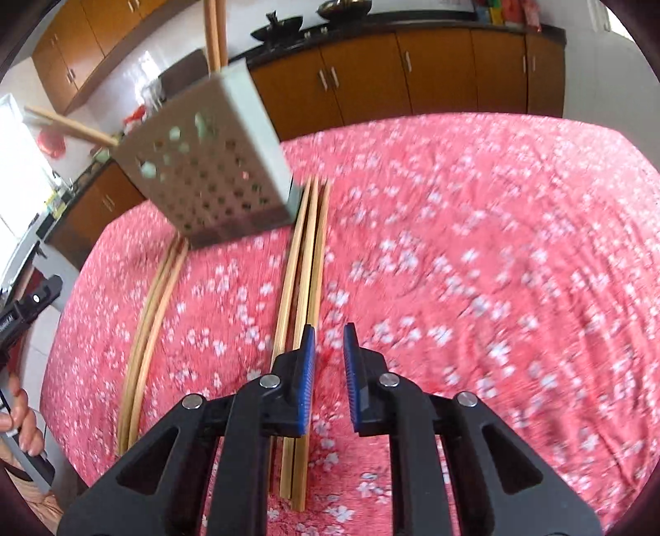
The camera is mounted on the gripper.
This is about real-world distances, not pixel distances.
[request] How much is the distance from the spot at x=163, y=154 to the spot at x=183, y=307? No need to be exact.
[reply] About 137 millimeters.
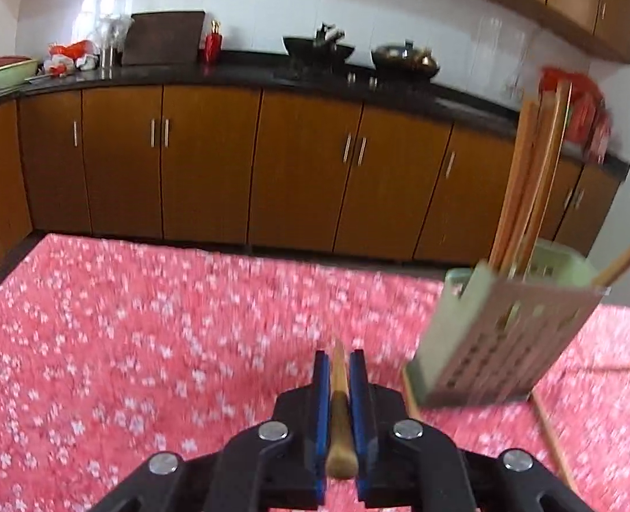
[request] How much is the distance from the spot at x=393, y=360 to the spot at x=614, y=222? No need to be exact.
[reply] About 2085 millimeters.
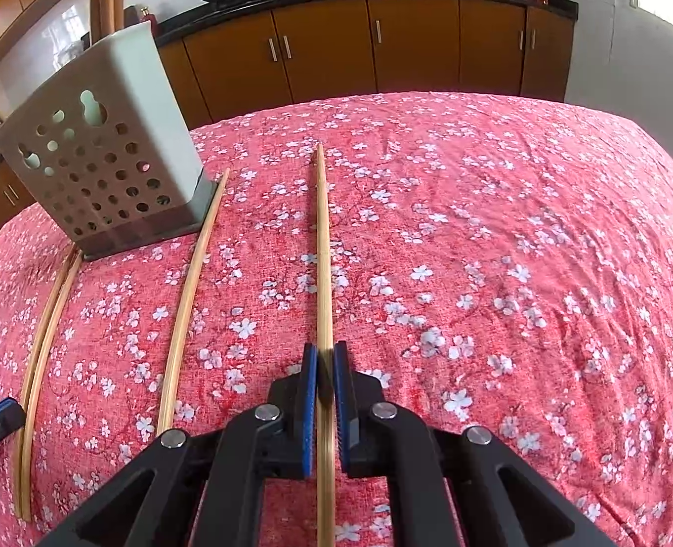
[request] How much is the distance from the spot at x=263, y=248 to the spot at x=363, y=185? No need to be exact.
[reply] About 83 millimeters.
